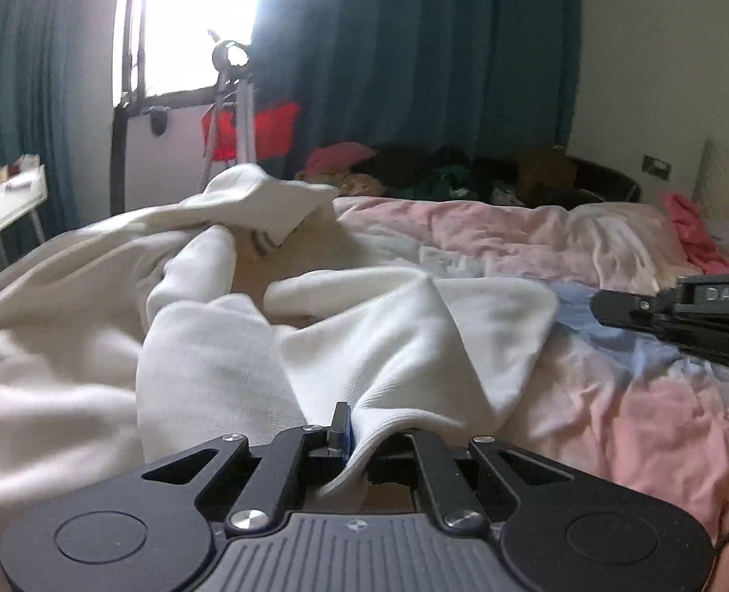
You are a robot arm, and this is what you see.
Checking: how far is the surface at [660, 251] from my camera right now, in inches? 26.9 inches.
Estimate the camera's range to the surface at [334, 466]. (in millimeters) 90 millimeters.
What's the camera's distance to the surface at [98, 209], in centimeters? 140.5 centimeters.
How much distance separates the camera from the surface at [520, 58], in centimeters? 150.2 centimeters.
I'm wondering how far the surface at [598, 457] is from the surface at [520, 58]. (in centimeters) 198.0 centimeters.
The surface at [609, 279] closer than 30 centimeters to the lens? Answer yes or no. No.
